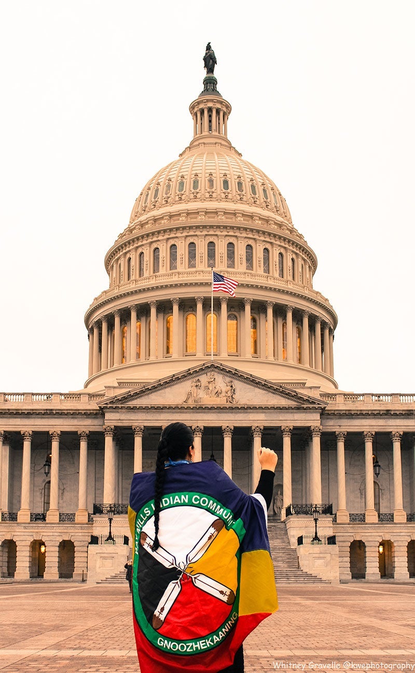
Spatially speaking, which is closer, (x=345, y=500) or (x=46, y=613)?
(x=46, y=613)

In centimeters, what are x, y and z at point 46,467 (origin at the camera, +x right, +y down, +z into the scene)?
(-1389, 1137, 7500)

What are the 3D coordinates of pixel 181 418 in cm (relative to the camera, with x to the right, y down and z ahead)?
(-217, 681, 7181)

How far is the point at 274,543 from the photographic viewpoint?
62.5 m

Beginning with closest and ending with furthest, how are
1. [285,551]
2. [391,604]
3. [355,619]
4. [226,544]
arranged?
[226,544], [355,619], [391,604], [285,551]

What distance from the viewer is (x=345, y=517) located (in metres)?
72.6

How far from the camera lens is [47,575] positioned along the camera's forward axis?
229 feet

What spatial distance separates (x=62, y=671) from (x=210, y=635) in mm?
7044

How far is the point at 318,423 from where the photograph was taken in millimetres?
71188

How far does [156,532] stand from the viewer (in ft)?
24.2

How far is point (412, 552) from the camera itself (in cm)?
7312

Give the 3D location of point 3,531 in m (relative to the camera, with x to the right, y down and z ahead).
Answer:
(-16.76, 15.99, 71.19)

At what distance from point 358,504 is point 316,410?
11148 mm

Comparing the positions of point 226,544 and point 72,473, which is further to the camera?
point 72,473

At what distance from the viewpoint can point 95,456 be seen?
78.2 meters

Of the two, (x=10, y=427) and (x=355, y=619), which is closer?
(x=355, y=619)

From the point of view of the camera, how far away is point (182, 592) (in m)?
7.12

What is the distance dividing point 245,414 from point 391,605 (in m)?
42.1

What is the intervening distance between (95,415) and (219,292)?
15.7m

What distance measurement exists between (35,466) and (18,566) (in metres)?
10.6

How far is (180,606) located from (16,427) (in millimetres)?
69711

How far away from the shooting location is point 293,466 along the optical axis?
77.1 meters

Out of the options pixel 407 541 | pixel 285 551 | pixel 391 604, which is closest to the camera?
pixel 391 604
